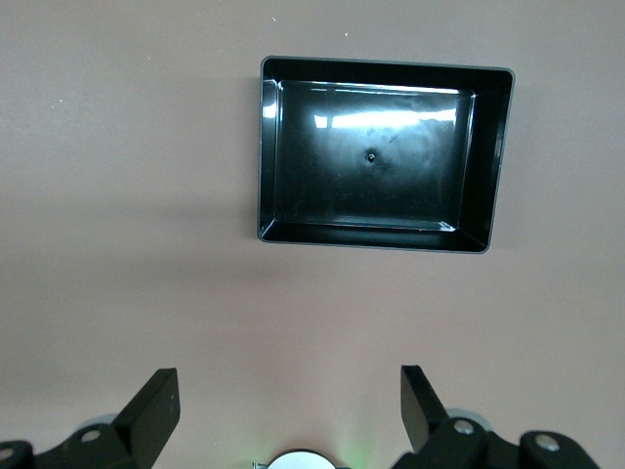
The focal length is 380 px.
What is the depth value of the point at <413, 160>?
[a] 0.59 m
[b] 1.18 m
[c] 2.34 m
[d] 0.30 m
a
Length of the straight line joining the black box @ <488, 156> and the point at <186, 341>?
[a] 0.41 m
[b] 0.58 m
b
Camera-to-black box @ <488, 156> range?
[a] 0.25 m
[b] 0.54 m
b
From the camera, how far is the point at <351, 304>?
[a] 0.65 m
[b] 4.15 m
[c] 2.24 m
[d] 1.20 m
a
